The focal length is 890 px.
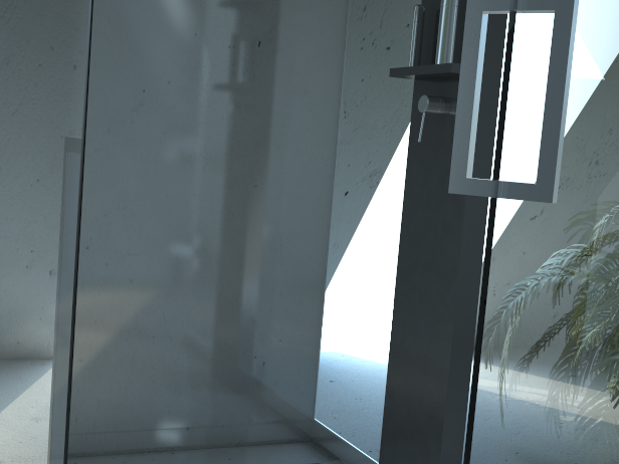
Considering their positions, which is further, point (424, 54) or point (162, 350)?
point (162, 350)

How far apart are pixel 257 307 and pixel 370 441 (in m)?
0.50

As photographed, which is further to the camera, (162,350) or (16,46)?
(162,350)

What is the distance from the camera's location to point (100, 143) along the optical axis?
7.62 feet

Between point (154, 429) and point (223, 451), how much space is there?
0.70ft

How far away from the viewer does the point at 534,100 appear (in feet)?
2.35

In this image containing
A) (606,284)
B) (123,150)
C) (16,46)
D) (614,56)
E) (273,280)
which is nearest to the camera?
(614,56)

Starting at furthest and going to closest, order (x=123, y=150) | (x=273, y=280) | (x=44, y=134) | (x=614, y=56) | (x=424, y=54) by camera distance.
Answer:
(x=273, y=280) → (x=123, y=150) → (x=424, y=54) → (x=44, y=134) → (x=614, y=56)

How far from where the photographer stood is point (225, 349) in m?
2.55

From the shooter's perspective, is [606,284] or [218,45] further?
[218,45]

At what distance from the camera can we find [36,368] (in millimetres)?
1344

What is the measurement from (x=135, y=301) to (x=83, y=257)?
0.62 ft

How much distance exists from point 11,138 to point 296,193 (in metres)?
1.06

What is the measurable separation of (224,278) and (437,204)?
0.74 m

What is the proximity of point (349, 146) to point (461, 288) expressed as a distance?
720 mm

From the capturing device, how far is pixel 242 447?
8.53ft

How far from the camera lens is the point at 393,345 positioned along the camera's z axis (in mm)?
2203

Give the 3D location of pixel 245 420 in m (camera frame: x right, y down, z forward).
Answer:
(-0.19, 0.55, 2.61)

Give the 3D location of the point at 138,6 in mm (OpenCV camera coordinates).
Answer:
(-451, -594, 2322)

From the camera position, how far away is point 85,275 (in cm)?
235

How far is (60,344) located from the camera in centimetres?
118

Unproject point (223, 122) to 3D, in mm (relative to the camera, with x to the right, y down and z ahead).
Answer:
(-239, -306, 2468)

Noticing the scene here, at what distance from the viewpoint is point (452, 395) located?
6.59 ft
